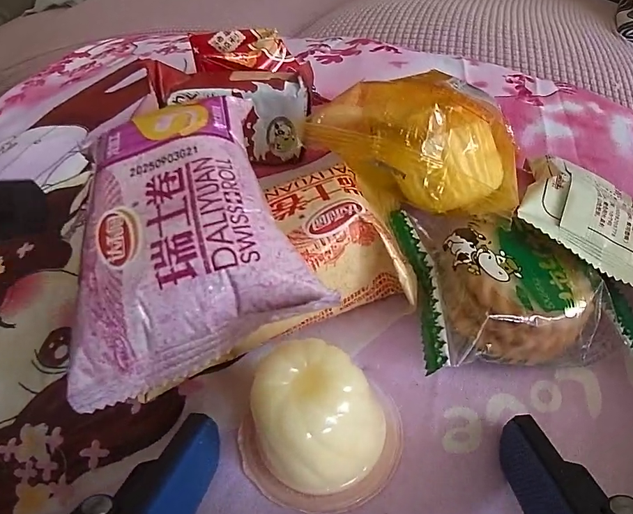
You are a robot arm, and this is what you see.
Query: What's the range from the camera to point <167, 434>?
a) 0.07 metres b) 0.12 metres c) 0.19 metres d) 0.32 metres
Result: b
Query: What's the range from the camera to point <81, 181>?
a) 0.20 metres b) 0.13 metres
Result: a
Query: What's the range from the camera to point <374, 290>?
a) 0.01 metres b) 0.03 metres c) 0.14 metres d) 0.06 metres
Result: c
Query: What's the range from the camera to point <246, 219>?
a) 0.03 metres b) 0.09 metres c) 0.01 metres d) 0.05 metres
Result: b
Query: What's the range from the camera to point <264, 440>?
a) 0.09 metres b) 0.05 metres
Result: a
Query: What's the range from the camera to point <51, 412>?
a) 0.12 metres b) 0.27 metres
Result: a
Query: how far between point <51, 412> and point <167, 434>
a) 0.05 metres b) 0.10 metres
Result: a
Query: Need depth of point <81, 161> from the camera.
a) 0.21 metres b) 0.34 metres
Result: a
